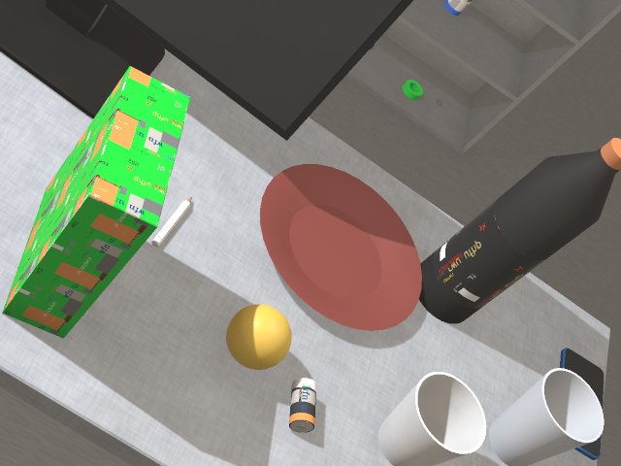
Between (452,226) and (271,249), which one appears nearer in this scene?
(271,249)

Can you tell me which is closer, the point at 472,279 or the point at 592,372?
the point at 472,279

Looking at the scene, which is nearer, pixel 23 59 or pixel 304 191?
pixel 23 59

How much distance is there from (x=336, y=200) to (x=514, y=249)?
23.1 centimetres

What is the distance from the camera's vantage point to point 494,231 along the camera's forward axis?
127.7cm

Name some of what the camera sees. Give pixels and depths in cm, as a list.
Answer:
- plate (341, 247): 134.3 cm
- cup (441, 417): 123.7 cm

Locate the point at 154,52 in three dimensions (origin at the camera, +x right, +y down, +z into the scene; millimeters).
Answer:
(-182, -211, 1337)

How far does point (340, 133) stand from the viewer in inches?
110.66

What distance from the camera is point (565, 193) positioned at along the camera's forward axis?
1.21m

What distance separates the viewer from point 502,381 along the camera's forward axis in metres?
1.38

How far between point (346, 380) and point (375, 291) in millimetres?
134

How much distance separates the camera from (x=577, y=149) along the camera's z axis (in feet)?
11.05

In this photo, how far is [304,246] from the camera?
1.31 meters

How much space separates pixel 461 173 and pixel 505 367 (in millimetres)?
1640

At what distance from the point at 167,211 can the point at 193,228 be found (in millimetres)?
34

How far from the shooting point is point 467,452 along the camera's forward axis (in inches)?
45.72

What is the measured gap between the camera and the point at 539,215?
4.037ft

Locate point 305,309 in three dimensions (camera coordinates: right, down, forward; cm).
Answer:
(-0.6, 8.4, 126.5)
